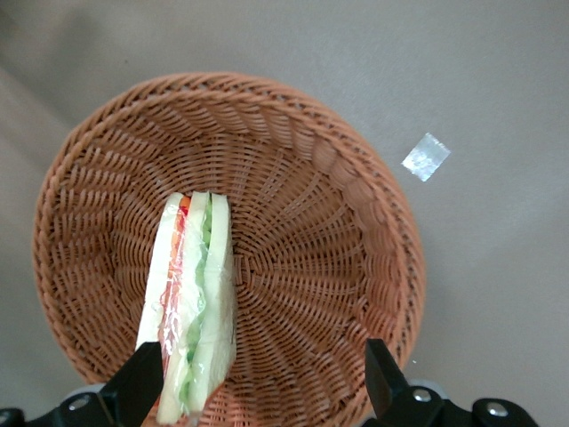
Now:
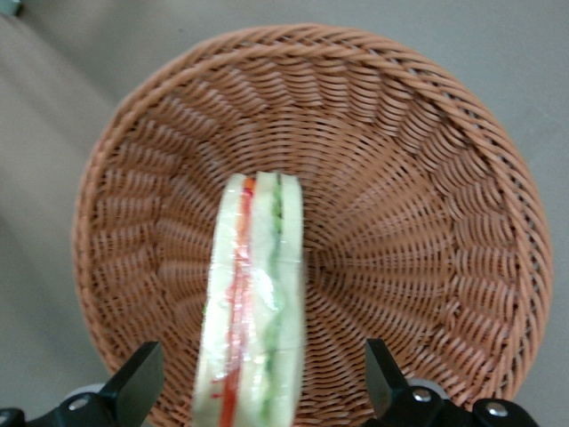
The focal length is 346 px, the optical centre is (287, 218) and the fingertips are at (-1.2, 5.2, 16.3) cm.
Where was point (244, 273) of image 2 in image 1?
[175, 281]
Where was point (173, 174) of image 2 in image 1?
[123, 190]
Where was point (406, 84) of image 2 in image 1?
[306, 126]
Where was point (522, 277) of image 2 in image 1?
[401, 281]
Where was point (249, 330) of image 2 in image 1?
[177, 328]
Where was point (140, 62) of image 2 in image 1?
[92, 89]
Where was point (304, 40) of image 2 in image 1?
[223, 85]
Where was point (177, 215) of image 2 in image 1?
[128, 226]
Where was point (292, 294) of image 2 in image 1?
[213, 297]
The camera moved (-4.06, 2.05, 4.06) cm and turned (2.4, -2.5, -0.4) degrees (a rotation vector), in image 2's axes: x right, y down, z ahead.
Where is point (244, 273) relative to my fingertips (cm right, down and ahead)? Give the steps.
Same point in image 1: (175, 281)
Lens distortion: small
Without the rotation = (175, 281) rotated by (-2.4, 2.5, 0.4) degrees = (190, 294)
Disparity in x = 190 - 244 = -54 px
Pixels from centre = 190 - 287 = -97 px
Depth = (focal length * move right - pixels from centre * move ahead) / disparity = (346 * (-4.06) - (-97) * 4.06) / (-54) = (-1404.76 - (-393.82)) / (-54) = -1010.94 / (-54) = 18.7 cm
Right of the camera = (x - centre x) * depth / focal length = (244 - 287) * 18.7 / 346 = -2.3 cm
Down from the camera = (y - centre y) * depth / focal length = (273 - 218) * 18.7 / 346 = 3.0 cm
From the fingertips = (right, down, depth) - fingertips = (-2.3, 3.0, 18.7) - (-1.2, 5.2, 16.3) = (-1.1, -2.2, 2.4) cm
Would closing now pinch that exact spot? no
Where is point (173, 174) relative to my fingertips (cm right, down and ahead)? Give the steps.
Same point in image 1: (123, 190)
Lens distortion: small
Without the rotation = (123, 190) rotated by (-2.4, 2.5, 0.4) degrees = (142, 204)
Disparity in x = 142 - 173 = -31 px
Pixels from centre = 142 - 287 = -145 px
Depth = (focal length * move right - pixels from centre * move ahead) / disparity = (346 * (-4.06) - (-145) * 4.06) / (-31) = (-1404.76 - (-588.7)) / (-31) = -816.06 / (-31) = 26.3 cm
Right of the camera = (x - centre x) * depth / focal length = (173 - 287) * 26.3 / 346 = -8.7 cm
Down from the camera = (y - centre y) * depth / focal length = (174 - 218) * 26.3 / 346 = -3.3 cm
From the fingertips = (right, down, depth) - fingertips = (-8.7, -3.3, 26.3) - (-1.2, 5.2, 16.3) = (-7.5, -8.5, 10.0) cm
Would closing now pinch that exact spot? no
